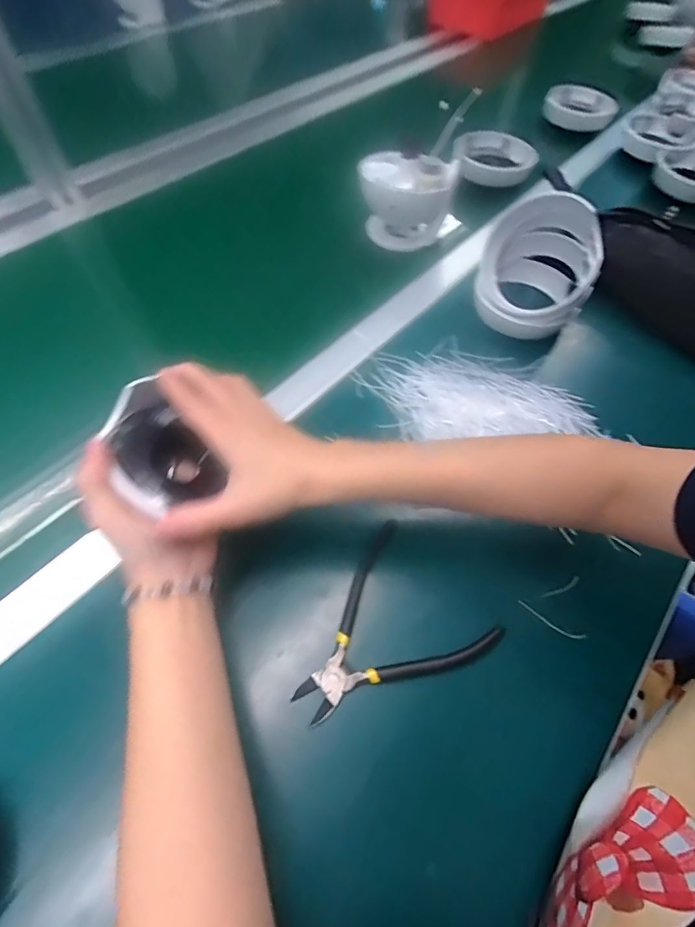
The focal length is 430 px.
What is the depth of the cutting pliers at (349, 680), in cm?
31.8
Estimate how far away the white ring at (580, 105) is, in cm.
77.2
